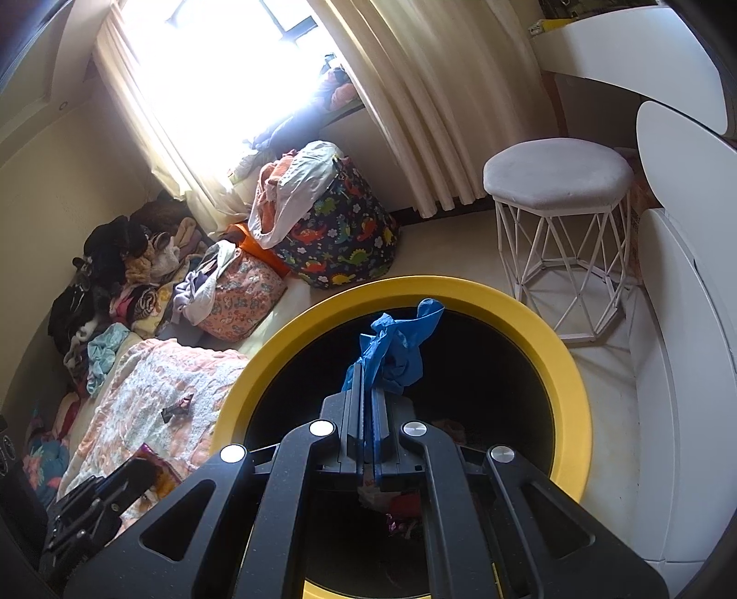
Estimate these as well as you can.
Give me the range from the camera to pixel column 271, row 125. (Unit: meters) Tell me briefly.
Pixel column 271, row 125 lies at roughly 1.206 meters from the camera.
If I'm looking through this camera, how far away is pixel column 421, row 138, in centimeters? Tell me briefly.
Relative to the camera, pixel column 421, row 138 sits at a depth of 89.9 centimeters.
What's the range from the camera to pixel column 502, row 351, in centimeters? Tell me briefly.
The estimated depth of pixel column 502, row 351 from the camera is 19.4 centimeters.
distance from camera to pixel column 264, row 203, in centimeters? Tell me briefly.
Seen from the camera, pixel column 264, row 203 lies at a depth of 104.0 centimeters.
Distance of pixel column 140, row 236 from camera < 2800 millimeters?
Yes.
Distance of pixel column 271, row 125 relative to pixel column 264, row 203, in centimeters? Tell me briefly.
The real-world distance between pixel column 264, row 203 and pixel column 271, row 125 is approximately 56.2 centimeters.
